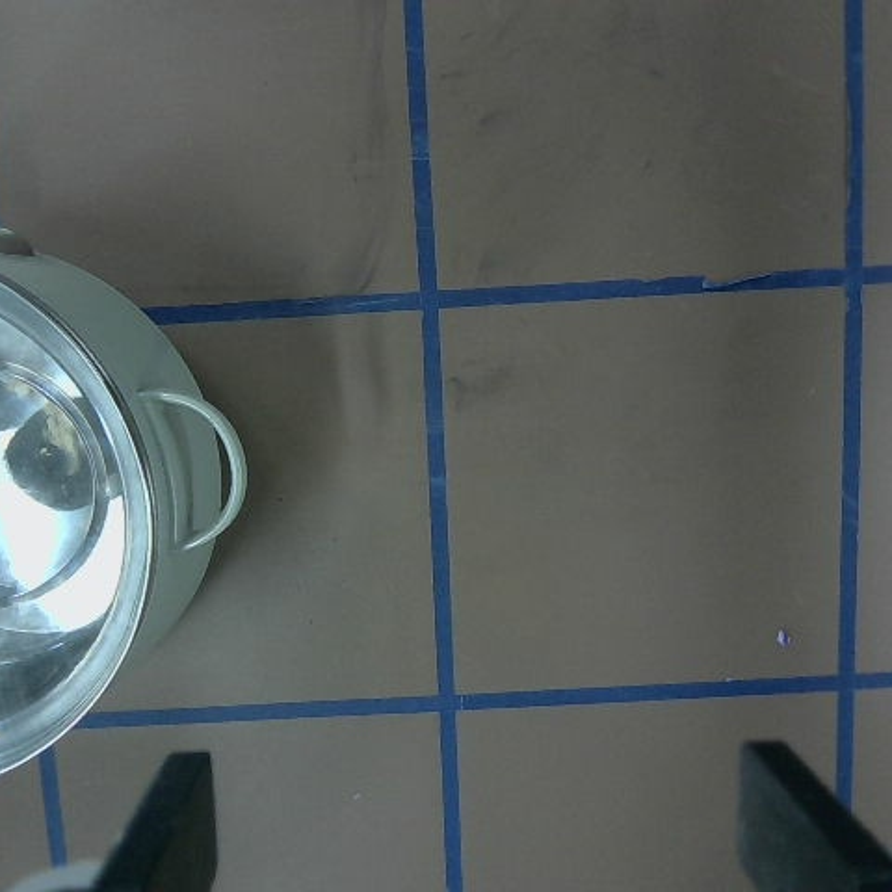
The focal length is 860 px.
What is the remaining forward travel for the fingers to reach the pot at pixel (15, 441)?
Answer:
That'd be 0.293 m.
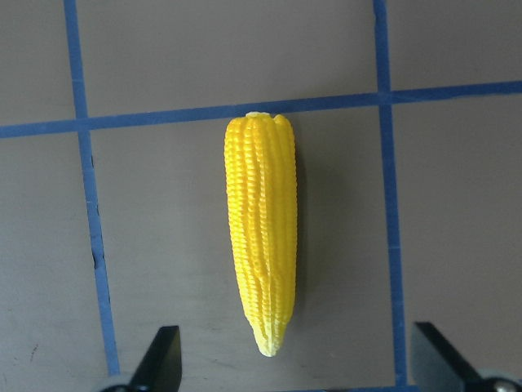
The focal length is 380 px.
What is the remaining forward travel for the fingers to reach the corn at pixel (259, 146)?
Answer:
That'd be 0.107 m.
